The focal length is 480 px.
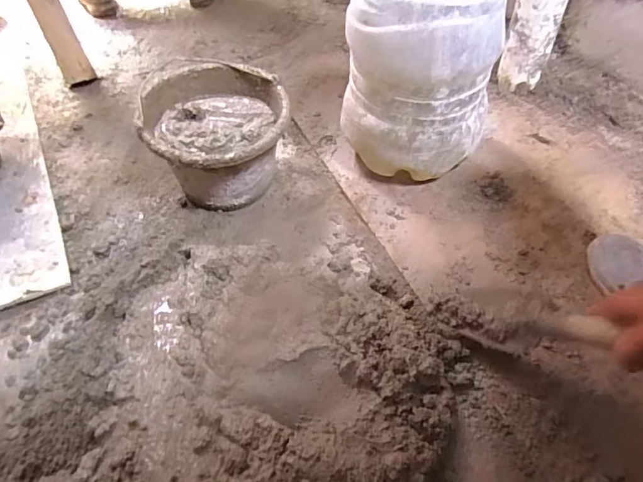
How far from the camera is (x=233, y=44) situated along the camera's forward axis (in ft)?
3.702

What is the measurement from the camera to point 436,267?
703 millimetres

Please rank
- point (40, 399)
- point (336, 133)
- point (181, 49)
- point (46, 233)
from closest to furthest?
point (40, 399)
point (46, 233)
point (336, 133)
point (181, 49)

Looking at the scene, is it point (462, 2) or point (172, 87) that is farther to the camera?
point (172, 87)

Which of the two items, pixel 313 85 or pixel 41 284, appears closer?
pixel 41 284

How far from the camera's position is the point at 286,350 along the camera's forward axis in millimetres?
540

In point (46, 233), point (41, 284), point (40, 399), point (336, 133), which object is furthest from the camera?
point (336, 133)

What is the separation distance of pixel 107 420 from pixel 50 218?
0.413m

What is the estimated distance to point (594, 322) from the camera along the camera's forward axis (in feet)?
1.554

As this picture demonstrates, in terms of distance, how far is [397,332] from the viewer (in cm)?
58.1

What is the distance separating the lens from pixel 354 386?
1.734 feet

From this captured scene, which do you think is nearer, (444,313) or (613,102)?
(444,313)

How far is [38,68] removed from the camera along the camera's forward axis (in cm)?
109.0

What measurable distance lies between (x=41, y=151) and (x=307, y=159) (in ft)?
1.621

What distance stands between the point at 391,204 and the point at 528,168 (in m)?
0.262

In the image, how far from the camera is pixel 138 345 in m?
0.547

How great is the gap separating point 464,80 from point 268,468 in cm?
53.5

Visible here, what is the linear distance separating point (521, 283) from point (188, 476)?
0.502m

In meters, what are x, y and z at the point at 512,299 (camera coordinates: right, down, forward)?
(0.227, 0.070, 0.566)

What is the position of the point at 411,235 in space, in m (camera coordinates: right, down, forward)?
(0.140, -0.008, 0.740)

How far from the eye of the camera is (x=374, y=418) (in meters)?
0.515

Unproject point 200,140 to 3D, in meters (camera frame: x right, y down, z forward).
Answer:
(-0.179, -0.148, 0.705)

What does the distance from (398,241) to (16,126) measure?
777 mm
